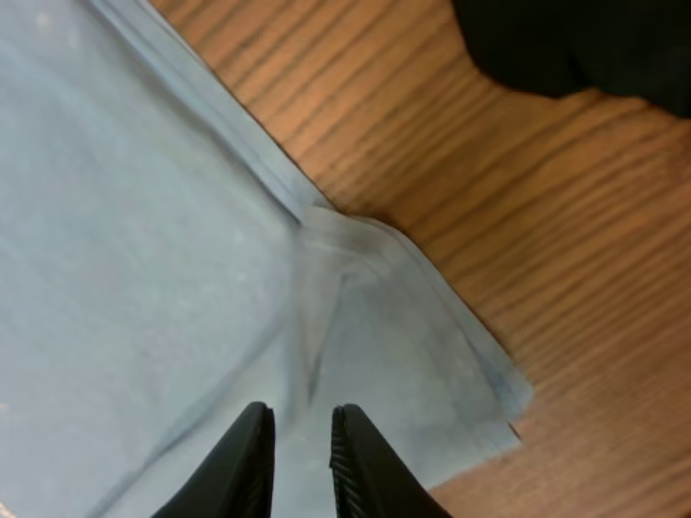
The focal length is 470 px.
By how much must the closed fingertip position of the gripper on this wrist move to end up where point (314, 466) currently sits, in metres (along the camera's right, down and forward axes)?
(-0.006, 0.063, 0.123)

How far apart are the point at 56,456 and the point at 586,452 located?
24.9cm

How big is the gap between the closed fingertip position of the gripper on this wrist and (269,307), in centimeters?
11.1

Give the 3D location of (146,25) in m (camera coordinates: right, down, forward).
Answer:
(-0.080, -0.094, 0.179)

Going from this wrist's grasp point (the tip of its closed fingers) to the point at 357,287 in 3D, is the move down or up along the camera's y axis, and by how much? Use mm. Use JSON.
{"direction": "up", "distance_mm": 23}

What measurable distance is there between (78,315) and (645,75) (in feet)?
0.81

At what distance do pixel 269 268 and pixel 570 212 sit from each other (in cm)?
12.4

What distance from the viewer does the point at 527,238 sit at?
196mm

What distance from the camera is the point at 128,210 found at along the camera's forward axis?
194mm

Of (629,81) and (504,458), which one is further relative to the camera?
(504,458)

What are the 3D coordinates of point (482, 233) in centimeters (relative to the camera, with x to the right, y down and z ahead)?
(5.5, -1.0, 19.6)

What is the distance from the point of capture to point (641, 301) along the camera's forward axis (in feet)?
0.66

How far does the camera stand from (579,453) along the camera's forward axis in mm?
215

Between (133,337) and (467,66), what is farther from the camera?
(133,337)

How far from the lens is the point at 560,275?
7.85 inches

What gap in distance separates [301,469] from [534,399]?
0.359ft

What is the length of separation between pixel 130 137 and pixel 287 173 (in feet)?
0.22

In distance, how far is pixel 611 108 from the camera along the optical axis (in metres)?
0.19

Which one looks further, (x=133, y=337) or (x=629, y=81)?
(x=133, y=337)

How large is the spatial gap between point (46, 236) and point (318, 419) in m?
0.15

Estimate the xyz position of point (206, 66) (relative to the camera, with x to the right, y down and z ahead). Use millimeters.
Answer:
(-56, -77, 183)

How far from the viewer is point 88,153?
0.19 metres

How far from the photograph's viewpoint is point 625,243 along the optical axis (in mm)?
197

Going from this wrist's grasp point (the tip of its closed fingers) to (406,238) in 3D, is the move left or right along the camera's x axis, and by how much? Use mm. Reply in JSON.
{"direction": "right", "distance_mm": 34}

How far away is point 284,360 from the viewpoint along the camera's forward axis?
207 millimetres
